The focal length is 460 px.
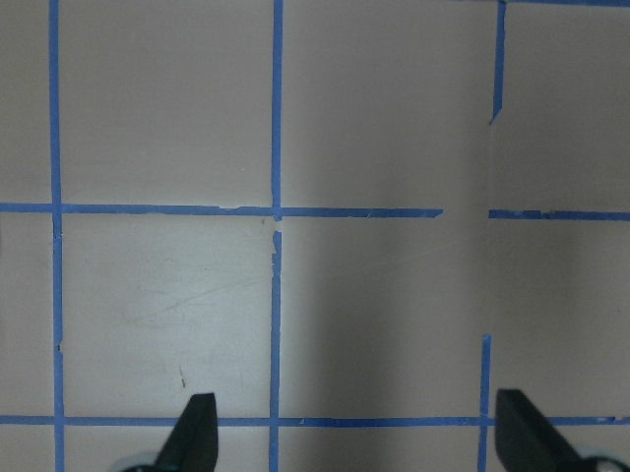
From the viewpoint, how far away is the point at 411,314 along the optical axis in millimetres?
517

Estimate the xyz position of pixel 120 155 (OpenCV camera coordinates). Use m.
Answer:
(-0.215, -0.090, 0.498)

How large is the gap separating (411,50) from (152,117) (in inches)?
11.54

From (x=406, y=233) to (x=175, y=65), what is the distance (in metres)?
0.312

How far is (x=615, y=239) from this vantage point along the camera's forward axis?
51.9 cm

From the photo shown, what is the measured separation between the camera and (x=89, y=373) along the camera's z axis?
0.511 m

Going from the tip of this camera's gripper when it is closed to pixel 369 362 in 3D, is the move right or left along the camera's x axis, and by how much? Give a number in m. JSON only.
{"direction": "right", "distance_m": 0.047}

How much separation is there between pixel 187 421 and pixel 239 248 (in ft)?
1.268

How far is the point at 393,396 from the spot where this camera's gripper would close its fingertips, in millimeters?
390

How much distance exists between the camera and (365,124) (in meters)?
0.504

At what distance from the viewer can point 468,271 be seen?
0.516 metres

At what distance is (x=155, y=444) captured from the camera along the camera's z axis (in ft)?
1.699

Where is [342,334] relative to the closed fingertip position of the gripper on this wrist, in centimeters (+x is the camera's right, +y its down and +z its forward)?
(1.5, 5.2, 35.6)

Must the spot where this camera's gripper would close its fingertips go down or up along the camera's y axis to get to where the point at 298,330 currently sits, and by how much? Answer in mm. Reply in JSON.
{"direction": "down", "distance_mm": 48}

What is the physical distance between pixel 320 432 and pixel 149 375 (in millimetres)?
204

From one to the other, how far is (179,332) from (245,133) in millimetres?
234

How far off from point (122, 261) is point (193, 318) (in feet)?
0.329

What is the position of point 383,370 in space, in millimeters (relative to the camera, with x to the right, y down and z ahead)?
(75, 151, 520)

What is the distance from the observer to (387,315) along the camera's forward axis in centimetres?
51.7

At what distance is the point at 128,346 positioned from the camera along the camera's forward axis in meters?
0.511

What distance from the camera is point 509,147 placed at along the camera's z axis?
0.509 m

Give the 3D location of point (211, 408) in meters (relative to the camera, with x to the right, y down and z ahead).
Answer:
(-0.033, 0.052, 0.139)
